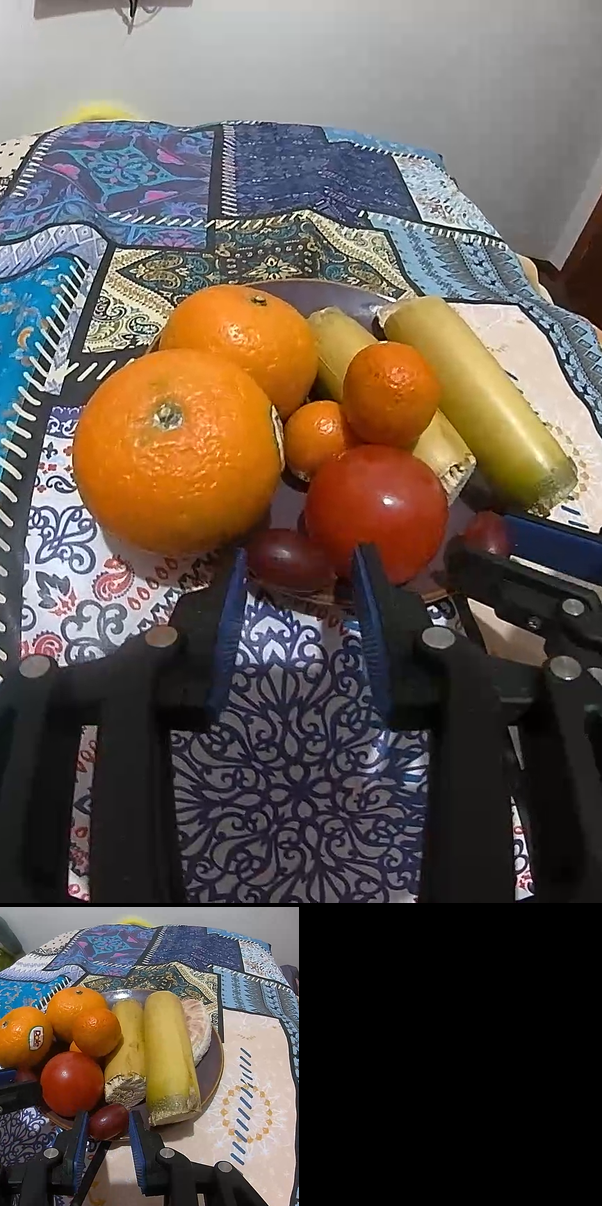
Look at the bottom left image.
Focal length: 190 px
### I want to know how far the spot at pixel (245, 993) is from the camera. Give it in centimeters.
29.1 cm

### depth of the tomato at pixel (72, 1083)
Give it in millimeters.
117 mm

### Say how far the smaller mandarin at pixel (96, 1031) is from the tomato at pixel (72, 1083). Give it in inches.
1.5 in

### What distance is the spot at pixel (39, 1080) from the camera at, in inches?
5.5 in

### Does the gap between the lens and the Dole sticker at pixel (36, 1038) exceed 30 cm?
no

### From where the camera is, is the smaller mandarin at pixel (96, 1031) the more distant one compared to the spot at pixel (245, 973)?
no

